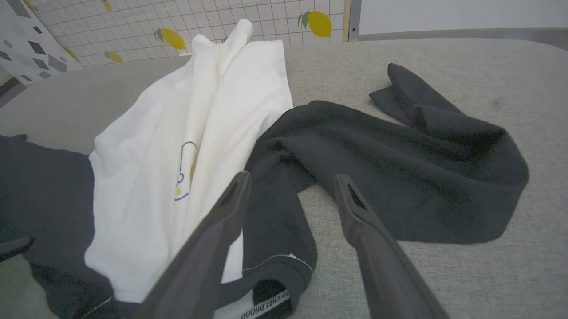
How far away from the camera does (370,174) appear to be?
0.578ft

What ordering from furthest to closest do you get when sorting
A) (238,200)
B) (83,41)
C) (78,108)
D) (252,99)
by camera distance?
(83,41), (78,108), (252,99), (238,200)

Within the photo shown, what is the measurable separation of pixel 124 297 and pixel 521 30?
1424 mm

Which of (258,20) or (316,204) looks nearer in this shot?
(316,204)

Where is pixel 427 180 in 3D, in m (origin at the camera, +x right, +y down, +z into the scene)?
(0.107, 0.017, 0.161)

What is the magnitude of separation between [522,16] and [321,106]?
118.5cm

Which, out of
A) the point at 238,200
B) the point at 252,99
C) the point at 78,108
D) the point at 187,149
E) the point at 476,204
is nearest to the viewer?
the point at 238,200

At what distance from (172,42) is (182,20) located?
11.6cm

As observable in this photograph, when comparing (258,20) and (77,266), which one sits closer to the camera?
(77,266)

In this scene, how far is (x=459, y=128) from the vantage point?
0.168 meters

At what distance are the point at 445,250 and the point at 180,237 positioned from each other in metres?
0.187

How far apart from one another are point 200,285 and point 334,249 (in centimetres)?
11.0

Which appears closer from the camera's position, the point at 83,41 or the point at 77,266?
the point at 77,266

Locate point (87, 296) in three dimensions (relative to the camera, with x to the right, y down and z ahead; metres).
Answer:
(-0.142, 0.100, 0.150)

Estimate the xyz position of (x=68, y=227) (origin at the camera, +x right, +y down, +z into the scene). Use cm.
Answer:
(-19.6, 6.3, 19.0)

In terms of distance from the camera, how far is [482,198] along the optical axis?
0.143 m

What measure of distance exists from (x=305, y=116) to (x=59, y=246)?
0.803 feet

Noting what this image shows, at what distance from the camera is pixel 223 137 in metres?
0.212

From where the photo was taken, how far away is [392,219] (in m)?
0.155

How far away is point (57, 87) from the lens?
1.314 ft

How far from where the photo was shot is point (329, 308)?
0.432ft

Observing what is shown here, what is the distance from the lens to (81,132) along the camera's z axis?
278 mm

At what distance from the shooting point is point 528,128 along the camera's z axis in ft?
0.617
